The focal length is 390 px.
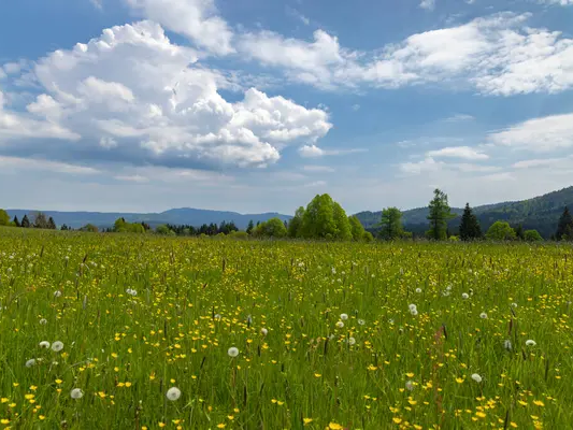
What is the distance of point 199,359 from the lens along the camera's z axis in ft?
12.8

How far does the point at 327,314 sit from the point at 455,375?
2.28 m

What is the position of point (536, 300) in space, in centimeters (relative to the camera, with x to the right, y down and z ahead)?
(461, 158, 704)

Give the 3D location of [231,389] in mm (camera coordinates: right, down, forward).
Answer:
(-465, 1489, 3288)

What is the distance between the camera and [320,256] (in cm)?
1277

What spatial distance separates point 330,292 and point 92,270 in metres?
5.22

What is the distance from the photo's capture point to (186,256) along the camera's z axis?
11436 millimetres

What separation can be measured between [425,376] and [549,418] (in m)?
1.03

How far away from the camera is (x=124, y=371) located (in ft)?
11.7

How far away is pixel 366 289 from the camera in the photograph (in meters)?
7.41

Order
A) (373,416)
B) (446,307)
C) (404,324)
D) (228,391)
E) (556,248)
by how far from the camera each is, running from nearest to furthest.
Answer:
(373,416)
(228,391)
(404,324)
(446,307)
(556,248)

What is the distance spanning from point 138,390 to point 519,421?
10.1 ft

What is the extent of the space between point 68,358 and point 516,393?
413 cm

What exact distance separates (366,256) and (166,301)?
8.20 m

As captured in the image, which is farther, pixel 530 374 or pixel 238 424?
pixel 530 374

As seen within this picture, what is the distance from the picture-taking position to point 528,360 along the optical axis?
167 inches

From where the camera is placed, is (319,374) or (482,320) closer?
(319,374)

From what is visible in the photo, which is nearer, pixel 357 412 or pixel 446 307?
pixel 357 412

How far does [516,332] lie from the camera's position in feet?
15.7

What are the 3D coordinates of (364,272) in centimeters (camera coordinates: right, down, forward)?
(187, 138, 916)

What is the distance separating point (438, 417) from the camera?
2894 mm

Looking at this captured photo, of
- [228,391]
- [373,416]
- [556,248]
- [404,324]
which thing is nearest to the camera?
[373,416]

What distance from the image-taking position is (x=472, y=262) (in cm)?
1134
